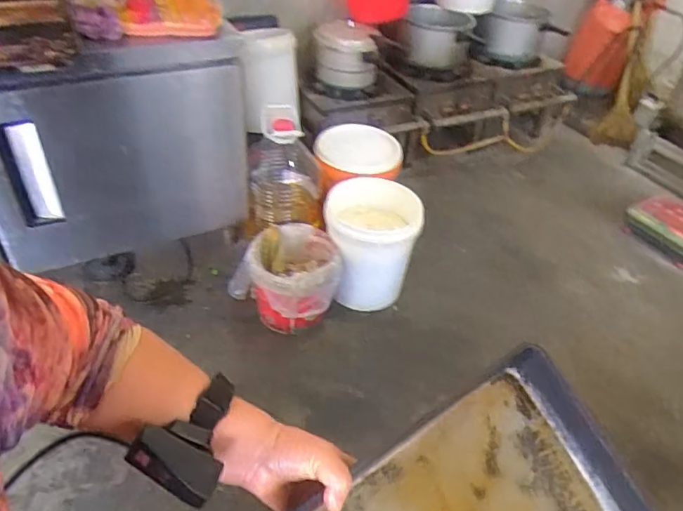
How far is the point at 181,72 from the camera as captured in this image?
1379 mm

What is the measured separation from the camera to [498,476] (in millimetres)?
574

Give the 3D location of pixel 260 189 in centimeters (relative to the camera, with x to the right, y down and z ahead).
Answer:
(-26.1, -21.4, 169.5)

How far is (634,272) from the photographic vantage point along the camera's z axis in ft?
6.819

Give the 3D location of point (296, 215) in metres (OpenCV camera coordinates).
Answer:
(-0.160, -0.142, 1.888)

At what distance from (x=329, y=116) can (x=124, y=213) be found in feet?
2.944

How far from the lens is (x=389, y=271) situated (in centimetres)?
164.7

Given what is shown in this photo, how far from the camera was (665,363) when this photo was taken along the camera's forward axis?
1.781 m

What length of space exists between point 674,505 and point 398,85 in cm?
173.5

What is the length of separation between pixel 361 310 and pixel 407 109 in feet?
2.993

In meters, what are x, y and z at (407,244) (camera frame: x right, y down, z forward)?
(0.200, -0.033, 1.607)

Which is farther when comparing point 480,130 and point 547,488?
point 480,130

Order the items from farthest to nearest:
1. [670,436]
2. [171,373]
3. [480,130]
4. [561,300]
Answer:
[480,130], [561,300], [670,436], [171,373]

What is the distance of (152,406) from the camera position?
0.421m

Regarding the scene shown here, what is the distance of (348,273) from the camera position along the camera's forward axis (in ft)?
5.500

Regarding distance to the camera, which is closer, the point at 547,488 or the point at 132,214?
the point at 547,488

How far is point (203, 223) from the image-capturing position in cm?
178.5

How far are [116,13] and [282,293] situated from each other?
844mm

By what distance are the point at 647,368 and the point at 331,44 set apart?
5.274ft

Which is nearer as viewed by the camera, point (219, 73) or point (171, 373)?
point (171, 373)

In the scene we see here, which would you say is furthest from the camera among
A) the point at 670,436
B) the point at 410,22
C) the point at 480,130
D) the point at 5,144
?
the point at 480,130

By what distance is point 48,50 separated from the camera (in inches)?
44.20

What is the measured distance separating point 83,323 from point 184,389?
9.8 centimetres
